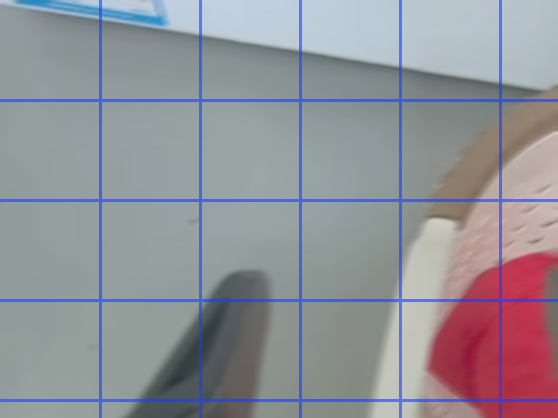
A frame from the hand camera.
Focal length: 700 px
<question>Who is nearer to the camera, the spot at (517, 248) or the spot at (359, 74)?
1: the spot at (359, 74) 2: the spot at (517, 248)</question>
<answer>2</answer>
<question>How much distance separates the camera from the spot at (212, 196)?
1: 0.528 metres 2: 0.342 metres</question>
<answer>2</answer>
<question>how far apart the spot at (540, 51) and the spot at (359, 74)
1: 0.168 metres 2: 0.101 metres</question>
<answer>2</answer>
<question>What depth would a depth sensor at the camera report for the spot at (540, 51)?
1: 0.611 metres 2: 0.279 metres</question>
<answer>2</answer>
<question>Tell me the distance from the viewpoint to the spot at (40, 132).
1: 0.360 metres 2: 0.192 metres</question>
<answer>1</answer>
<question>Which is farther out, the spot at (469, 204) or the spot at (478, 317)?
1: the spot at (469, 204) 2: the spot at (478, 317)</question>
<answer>2</answer>
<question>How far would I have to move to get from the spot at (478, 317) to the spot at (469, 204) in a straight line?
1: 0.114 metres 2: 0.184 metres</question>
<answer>1</answer>
